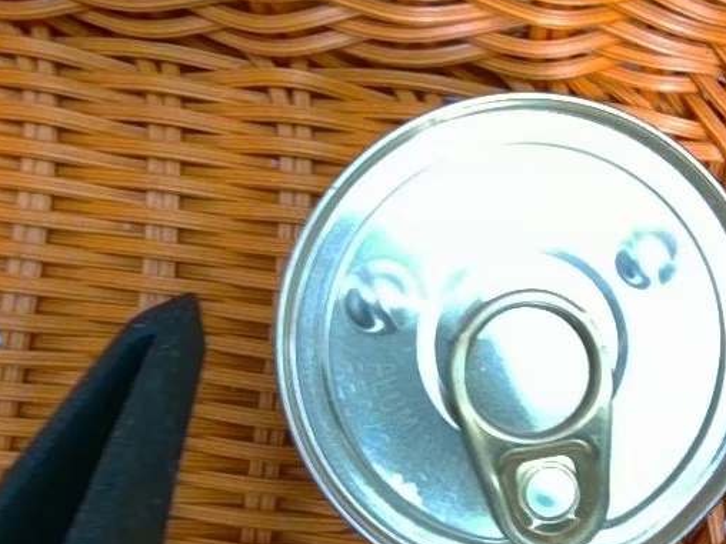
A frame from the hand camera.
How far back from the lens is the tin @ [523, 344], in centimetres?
12.2 centimetres
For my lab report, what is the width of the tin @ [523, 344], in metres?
0.065 metres
